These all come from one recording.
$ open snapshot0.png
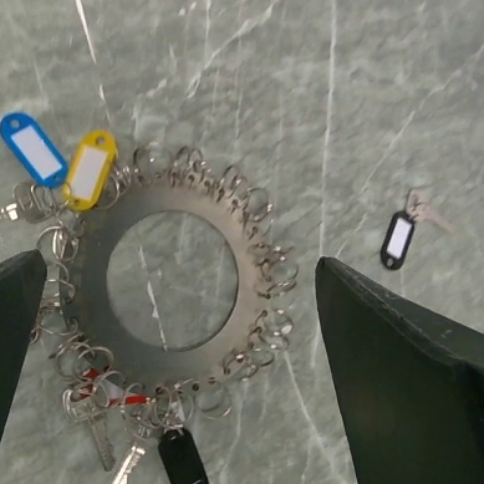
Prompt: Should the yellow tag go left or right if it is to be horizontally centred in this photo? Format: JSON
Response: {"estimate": "right"}

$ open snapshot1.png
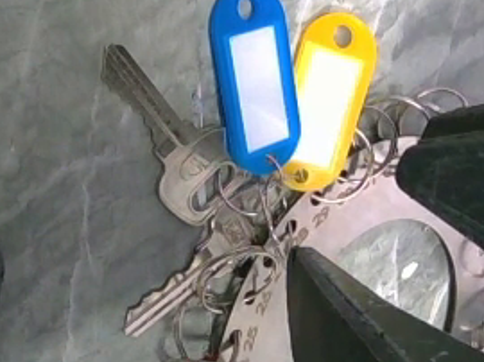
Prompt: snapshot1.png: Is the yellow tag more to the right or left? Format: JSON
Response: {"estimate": "right"}

